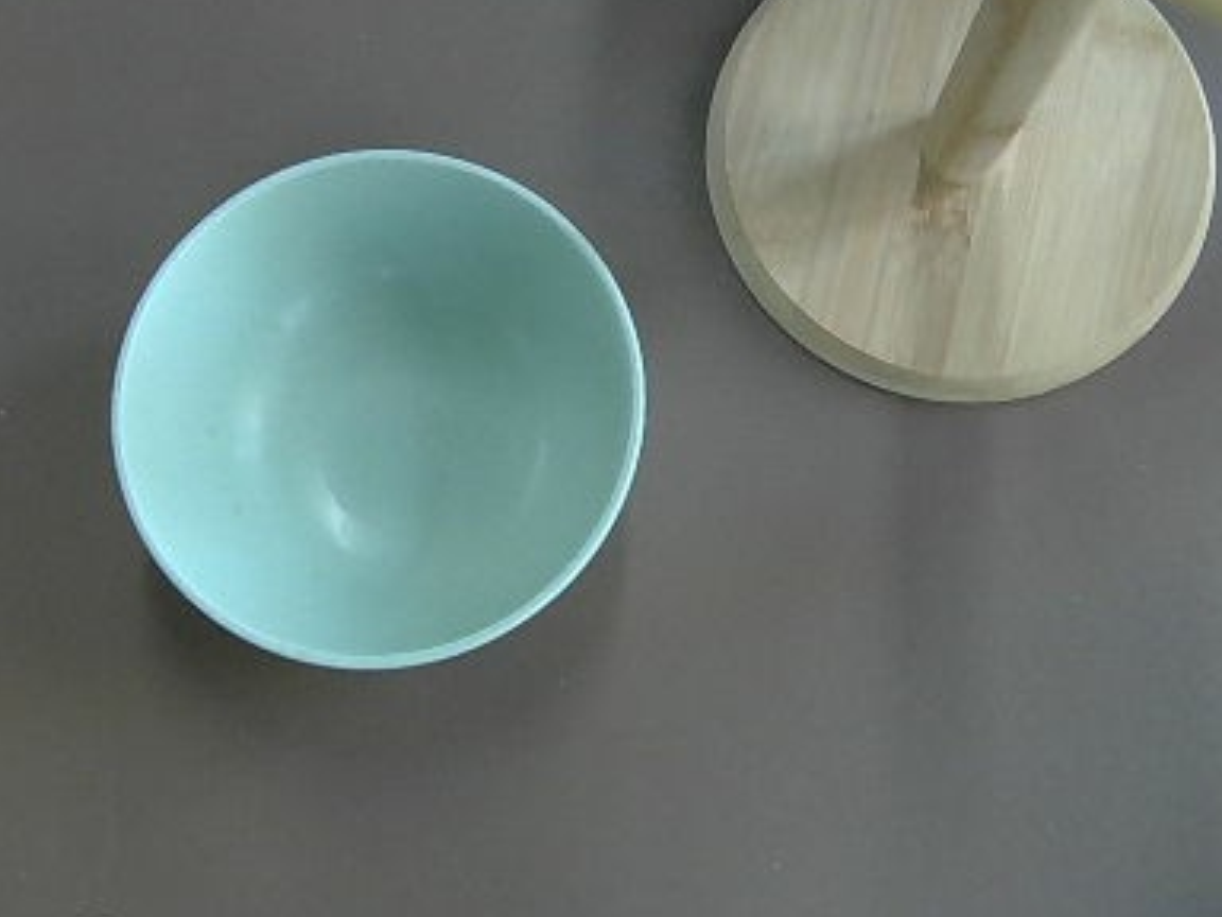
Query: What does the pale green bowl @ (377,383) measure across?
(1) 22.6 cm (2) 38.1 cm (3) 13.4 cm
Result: 3
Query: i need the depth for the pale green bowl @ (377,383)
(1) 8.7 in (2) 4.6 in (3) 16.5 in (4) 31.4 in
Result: 3
